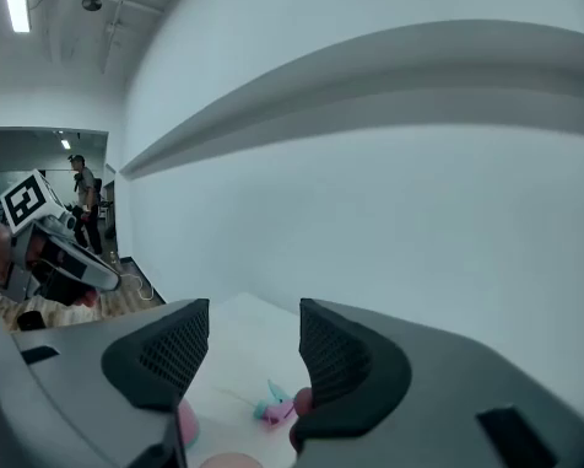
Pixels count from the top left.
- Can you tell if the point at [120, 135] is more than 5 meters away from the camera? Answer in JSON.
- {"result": false}
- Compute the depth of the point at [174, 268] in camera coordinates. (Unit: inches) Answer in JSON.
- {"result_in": 48.4}
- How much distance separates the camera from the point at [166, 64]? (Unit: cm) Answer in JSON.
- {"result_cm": 76.8}
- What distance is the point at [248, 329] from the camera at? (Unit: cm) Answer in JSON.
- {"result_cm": 50.8}
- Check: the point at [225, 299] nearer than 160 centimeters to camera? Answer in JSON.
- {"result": true}
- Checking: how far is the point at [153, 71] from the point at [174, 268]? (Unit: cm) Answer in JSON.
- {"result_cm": 165.1}
